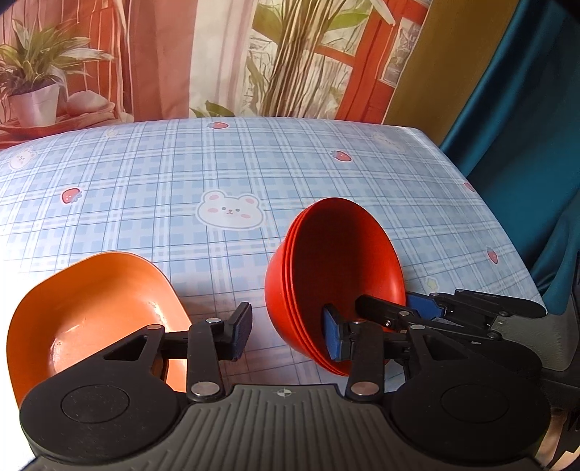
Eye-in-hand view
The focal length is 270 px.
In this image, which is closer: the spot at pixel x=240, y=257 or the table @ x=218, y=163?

The spot at pixel x=240, y=257

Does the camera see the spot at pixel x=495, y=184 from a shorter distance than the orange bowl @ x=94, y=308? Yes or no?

No

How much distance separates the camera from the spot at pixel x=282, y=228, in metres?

Approx. 0.269 metres

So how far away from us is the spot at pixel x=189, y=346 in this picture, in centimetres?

Approx. 7.9 centimetres

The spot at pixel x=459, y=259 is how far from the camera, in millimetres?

Approx. 300 millimetres

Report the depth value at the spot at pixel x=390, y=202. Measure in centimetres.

Approx. 33.2 centimetres

